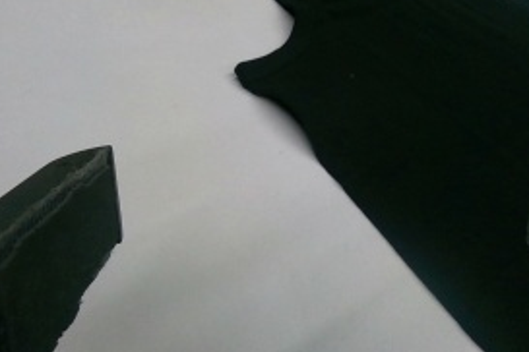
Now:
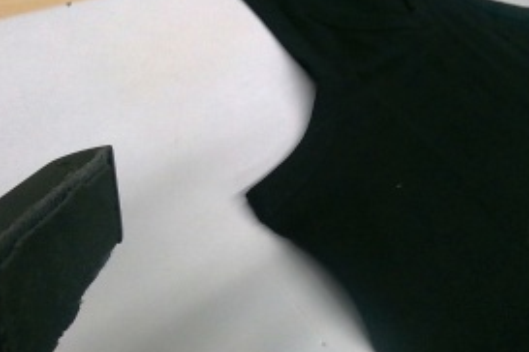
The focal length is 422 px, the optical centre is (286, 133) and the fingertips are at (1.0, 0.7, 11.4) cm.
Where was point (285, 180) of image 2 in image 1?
[264, 65]
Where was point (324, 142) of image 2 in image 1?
[298, 49]
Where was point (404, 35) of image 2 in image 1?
out of view
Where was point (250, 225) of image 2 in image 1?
[236, 91]
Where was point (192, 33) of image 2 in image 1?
out of view
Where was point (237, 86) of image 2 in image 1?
[238, 19]
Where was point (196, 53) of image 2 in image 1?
[211, 1]
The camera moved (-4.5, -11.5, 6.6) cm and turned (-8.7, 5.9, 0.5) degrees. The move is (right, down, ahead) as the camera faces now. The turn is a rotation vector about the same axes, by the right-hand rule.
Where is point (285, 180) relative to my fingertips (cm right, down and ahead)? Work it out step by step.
Same point in image 1: (264, 65)
Lens distortion: small
Corrected for the turn = (264, 65) rotated by (8.7, -5.9, -0.5) degrees = (217, -4)
Disparity in y = -4 − 180 = -184 px
Pixels from centre = -4 − 133 = -137 px
Depth = (focal length × move down − pixels from centre × move ahead) ÷ disparity = (422 × (-11.5) − (-137) × 6.6) ÷ (-184) = (-4853 − (-904.2)) ÷ (-184) = -3948.8 ÷ (-184) = 21.5 cm
Right of the camera = (x − centre x) × depth ÷ focal length = (285 − 286) × 21.5 ÷ 422 = -0.1 cm
Down from the camera = (y − centre y) × depth ÷ focal length = (180 − 133) × 21.5 ÷ 422 = 2.4 cm
Offset = (right, down, depth) − fingertips = (-0.1, 2.4, 21.5) − (1.0, 0.7, 11.4) = (-1.1, 1.7, 10.1) cm
Between the fingers? no
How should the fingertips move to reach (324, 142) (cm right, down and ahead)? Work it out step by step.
Same point in image 1: (298, 49)
Lens distortion: small
Corrected for the turn = (298, 49) rotated by (8.7, -5.9, -0.5) degrees = (253, -21)
Disparity in y = -21 − 142 = -163 px
Pixels from centre = -21 − 133 = -154 px
Depth = (focal length × move down − pixels from centre × move ahead) ÷ disparity = (422 × (-11.5) − (-154) × 6.6) ÷ (-163) = (-4853 − (-1016.4)) ÷ (-163) = -3836.6 ÷ (-163) = 23.5 cm
Right of the camera = (x − centre x) × depth ÷ focal length = (324 − 286) × 23.5 ÷ 422 = 2.1 cm
Down from the camera = (y − centre y) × depth ÷ focal length = (142 − 133) × 23.5 ÷ 422 = 0.5 cm
Offset = (right, down, depth) − fingertips = (2.1, 0.5, 23.5) − (1.0, 0.7, 11.4) = (1.1, -0.2, 12.1) cm
Between the fingers? no
